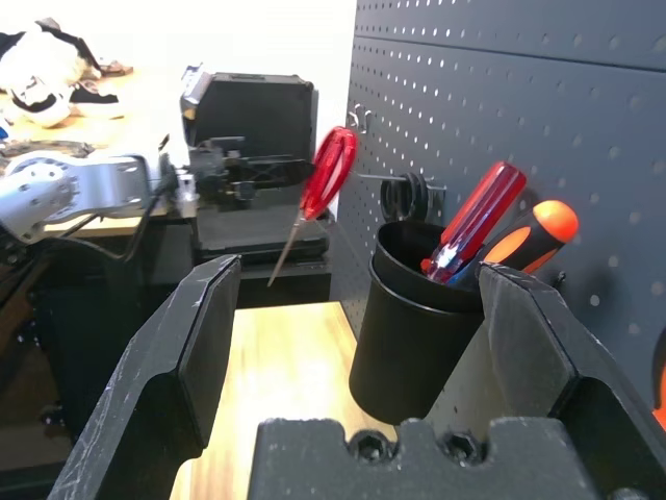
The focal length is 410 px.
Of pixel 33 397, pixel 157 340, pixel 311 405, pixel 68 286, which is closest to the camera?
pixel 157 340

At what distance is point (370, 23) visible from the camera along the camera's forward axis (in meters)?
0.51

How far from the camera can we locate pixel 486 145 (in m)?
0.30

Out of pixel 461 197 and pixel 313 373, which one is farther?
pixel 313 373

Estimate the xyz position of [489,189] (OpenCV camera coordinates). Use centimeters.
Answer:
(9.8, -3.5, 25.1)

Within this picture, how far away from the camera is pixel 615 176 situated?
0.675 ft

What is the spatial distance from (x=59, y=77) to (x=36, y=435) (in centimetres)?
106.2

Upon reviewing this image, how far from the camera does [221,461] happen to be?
0.44m

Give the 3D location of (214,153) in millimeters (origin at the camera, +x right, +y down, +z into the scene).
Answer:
(-96, -79, 351)

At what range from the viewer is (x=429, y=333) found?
0.753ft

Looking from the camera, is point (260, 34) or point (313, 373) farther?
point (260, 34)

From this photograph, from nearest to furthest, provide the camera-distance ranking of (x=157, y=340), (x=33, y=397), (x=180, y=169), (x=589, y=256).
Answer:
(x=157, y=340) < (x=589, y=256) < (x=180, y=169) < (x=33, y=397)

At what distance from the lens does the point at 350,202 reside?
641mm

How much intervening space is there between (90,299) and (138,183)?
2.154 feet

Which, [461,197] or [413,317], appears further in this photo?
[461,197]

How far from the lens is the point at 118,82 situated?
173.6 centimetres

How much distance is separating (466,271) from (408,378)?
0.07 m

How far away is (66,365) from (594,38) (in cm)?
107.6

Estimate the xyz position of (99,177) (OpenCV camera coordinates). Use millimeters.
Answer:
(-174, -52, 313)

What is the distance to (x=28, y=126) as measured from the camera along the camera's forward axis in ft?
3.74

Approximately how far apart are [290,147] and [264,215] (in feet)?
1.69

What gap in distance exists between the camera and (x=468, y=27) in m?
0.32
